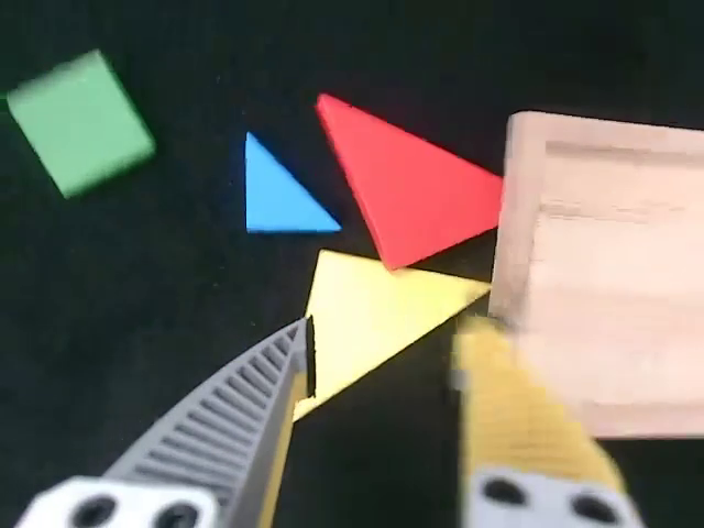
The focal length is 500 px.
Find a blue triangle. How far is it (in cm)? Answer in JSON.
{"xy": [274, 193], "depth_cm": 18.7}
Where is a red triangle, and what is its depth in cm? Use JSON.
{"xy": [407, 197], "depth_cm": 18.9}
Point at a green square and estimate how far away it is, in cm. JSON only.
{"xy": [80, 124], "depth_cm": 18.2}
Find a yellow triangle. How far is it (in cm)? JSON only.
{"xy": [370, 319], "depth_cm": 19.7}
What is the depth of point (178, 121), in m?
0.194
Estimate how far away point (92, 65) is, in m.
0.182
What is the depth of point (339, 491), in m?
0.203
